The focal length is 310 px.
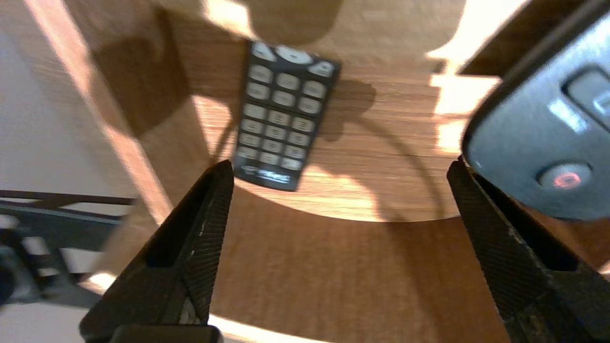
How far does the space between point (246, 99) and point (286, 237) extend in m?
0.12

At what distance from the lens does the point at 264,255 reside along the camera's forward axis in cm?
22.1

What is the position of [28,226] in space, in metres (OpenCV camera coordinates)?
(-0.287, 0.057, 0.307)

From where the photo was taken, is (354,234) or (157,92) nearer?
(157,92)

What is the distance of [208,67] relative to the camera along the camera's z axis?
177 millimetres

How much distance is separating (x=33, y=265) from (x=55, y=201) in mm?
73

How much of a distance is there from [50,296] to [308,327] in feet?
1.10

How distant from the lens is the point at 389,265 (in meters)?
0.23

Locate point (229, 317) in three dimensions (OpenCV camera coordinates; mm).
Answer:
(-48, 90, 186)

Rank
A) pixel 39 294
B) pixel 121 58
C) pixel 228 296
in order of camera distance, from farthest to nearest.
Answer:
pixel 39 294 > pixel 228 296 > pixel 121 58

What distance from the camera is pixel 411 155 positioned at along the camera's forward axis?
20.8 centimetres

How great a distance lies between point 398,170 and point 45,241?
36.6cm

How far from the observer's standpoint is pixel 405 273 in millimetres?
229

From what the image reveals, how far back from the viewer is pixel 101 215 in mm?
313

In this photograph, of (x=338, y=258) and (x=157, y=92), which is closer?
(x=157, y=92)

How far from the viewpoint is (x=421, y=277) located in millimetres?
225

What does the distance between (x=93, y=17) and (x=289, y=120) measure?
0.10 meters

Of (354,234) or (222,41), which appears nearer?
(222,41)

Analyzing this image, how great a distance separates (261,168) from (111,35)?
110 millimetres

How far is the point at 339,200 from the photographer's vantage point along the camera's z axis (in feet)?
0.81

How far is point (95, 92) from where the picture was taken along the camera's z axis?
0.411 feet

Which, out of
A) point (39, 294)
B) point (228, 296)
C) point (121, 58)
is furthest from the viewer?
point (39, 294)

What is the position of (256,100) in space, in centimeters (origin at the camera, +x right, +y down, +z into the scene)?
(-2.9, -4.0, 17.0)
